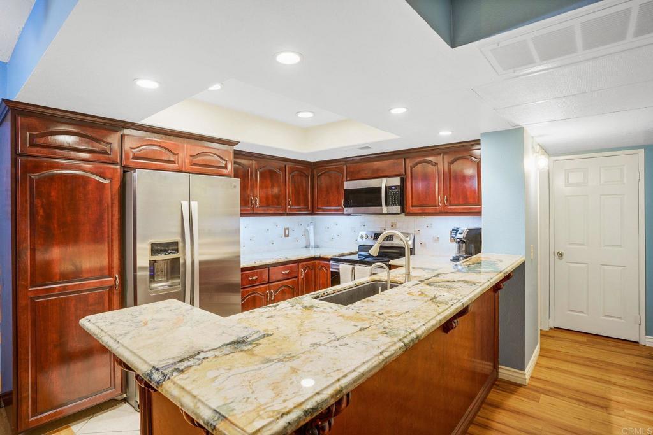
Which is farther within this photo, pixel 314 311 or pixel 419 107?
pixel 419 107

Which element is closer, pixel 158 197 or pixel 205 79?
pixel 205 79

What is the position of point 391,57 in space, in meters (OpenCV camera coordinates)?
(0.28, -0.70, 1.48)

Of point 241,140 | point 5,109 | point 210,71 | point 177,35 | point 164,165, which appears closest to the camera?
point 177,35

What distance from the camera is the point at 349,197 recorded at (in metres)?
4.27

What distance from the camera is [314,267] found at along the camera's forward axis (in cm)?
421

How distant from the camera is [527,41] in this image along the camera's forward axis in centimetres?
135

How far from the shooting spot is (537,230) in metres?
3.26

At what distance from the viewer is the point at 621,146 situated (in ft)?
11.5

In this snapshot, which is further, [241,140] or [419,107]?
[241,140]

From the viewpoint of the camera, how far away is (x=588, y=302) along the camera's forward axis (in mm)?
3865

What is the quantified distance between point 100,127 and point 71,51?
3.63ft

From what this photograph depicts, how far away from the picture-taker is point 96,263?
2.40 meters

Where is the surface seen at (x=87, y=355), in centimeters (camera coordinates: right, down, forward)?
(-167, 96, 237)

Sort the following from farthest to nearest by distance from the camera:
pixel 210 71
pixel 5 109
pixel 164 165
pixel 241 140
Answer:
pixel 241 140
pixel 164 165
pixel 5 109
pixel 210 71

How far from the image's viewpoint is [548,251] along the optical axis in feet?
13.3

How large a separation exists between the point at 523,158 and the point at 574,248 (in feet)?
6.44

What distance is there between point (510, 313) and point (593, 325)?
1864mm

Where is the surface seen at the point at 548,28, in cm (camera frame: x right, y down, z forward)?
(82, -70, 126)

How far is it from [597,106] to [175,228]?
3036mm

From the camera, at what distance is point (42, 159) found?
2178mm

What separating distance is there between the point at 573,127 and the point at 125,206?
3505mm

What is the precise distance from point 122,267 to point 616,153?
4842 mm
